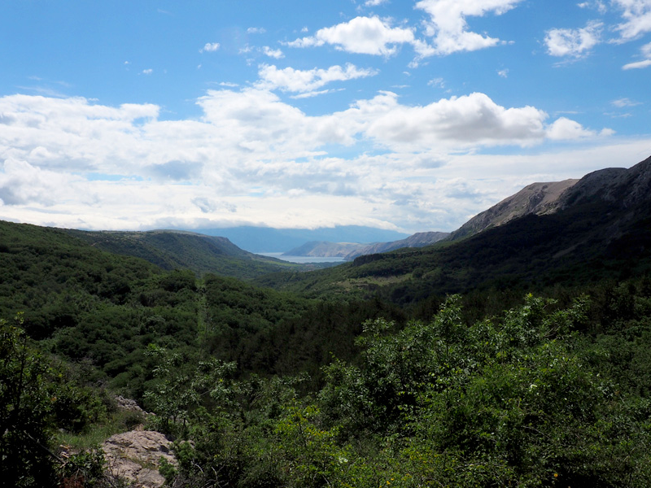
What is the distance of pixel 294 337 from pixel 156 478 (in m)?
65.4

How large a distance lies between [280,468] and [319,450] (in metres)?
1.18

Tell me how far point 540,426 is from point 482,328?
21.5 feet

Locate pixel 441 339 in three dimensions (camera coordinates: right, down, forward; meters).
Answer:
(4.78, 4.00, 14.45)

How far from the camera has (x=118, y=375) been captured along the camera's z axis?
65.9 m

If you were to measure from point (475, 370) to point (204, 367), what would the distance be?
14.7 meters

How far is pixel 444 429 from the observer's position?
903 centimetres

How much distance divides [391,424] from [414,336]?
403 cm

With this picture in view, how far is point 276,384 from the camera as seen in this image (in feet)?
75.4

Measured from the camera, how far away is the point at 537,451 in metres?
8.19

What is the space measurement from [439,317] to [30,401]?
14.3 m

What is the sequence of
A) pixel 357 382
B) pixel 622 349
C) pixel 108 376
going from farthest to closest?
pixel 108 376, pixel 622 349, pixel 357 382

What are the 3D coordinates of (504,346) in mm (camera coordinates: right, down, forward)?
(6675, 3890, 13135)

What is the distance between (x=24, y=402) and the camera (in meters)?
7.45

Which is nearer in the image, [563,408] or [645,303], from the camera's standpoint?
[563,408]

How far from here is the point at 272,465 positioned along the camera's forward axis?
362 inches

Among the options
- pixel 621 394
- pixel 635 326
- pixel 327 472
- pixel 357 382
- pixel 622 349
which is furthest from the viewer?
pixel 635 326

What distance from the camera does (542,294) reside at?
63.9 m

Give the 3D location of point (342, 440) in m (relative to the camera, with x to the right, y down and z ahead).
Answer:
(0.73, 8.41, 14.74)

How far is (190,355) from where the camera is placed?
7504 cm

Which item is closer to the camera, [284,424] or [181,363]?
[284,424]

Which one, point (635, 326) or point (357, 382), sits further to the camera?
point (635, 326)

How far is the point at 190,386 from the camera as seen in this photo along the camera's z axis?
18322mm
